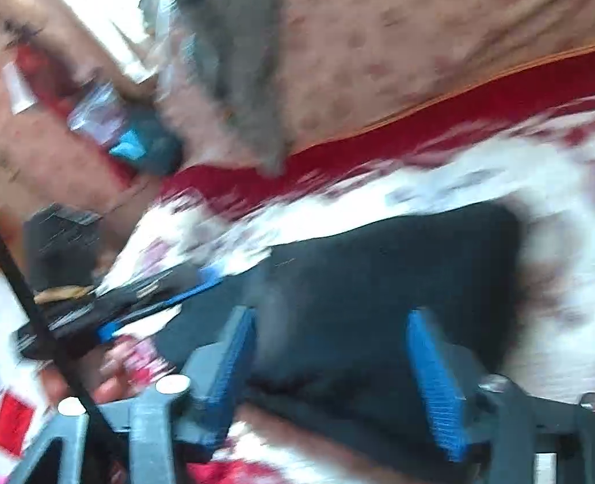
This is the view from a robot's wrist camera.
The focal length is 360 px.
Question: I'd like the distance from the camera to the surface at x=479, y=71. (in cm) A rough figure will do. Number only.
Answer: 32

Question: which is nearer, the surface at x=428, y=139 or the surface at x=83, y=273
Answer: surface at x=83, y=273

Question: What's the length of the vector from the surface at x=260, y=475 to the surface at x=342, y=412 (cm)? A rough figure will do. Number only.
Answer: 12

